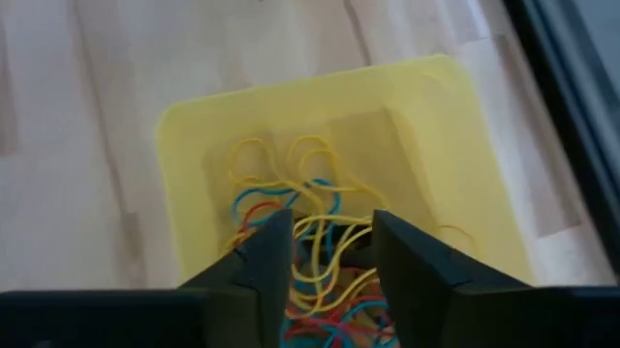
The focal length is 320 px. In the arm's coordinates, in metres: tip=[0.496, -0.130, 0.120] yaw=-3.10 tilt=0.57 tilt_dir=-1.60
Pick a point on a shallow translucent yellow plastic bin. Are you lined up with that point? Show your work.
Shallow translucent yellow plastic bin: at (397, 107)
Spot straight below the gripper: (318, 232)
Gap right in the picture ≈ 0.066 m
Gap up in the picture ≈ 0.098 m
Picture right, in the arm's axes = (cos(yaw), sin(yaw)) = (cos(-3.10), sin(-3.10)) = (-0.999, -0.042)
Picture up, in the arm's axes = (-sin(yaw), cos(yaw)) = (0.042, -0.999)
Move = gap right × picture right + gap up × picture up = 0.066 × (-0.999, -0.042) + 0.098 × (0.042, -0.999) = (-0.062, -0.101) m
Target = tip + move = (0.496, -0.130) + (-0.062, -0.101) = (0.434, -0.231) m
Length of the move = √((-0.062)² + (-0.101)²) = 0.119 m
Lined up (within 0.02 m)? 0.119 ≥ 0.02, so no
